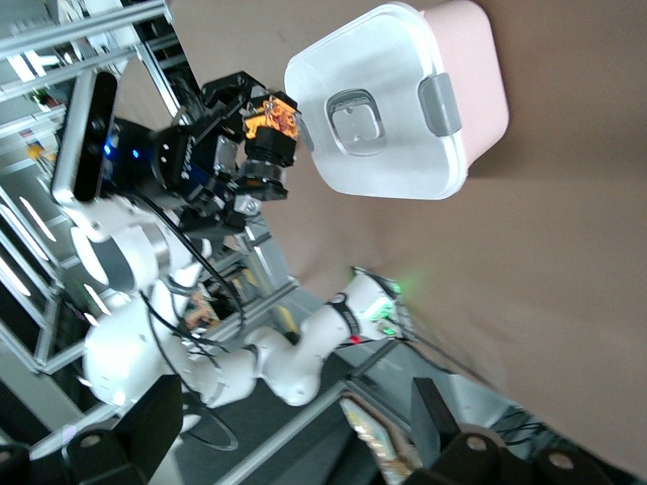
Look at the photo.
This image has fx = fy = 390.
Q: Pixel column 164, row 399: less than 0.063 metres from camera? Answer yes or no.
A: no
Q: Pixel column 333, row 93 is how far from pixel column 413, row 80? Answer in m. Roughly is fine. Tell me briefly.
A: roughly 0.17 metres
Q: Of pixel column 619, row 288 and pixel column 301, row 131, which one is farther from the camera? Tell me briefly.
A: Pixel column 301, row 131 sits farther back.
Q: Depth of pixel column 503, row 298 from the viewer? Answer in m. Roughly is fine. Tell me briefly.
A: Roughly 0.73 metres from the viewpoint.
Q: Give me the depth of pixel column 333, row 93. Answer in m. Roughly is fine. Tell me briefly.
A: Close to 0.57 metres.
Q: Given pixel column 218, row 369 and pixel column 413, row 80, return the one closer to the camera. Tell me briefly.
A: Pixel column 413, row 80, it seems.
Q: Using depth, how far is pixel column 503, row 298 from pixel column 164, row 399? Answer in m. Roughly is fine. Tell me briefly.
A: 0.71 metres or so.
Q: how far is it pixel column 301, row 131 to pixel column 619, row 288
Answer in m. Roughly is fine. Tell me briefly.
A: It comes to 0.54 metres.
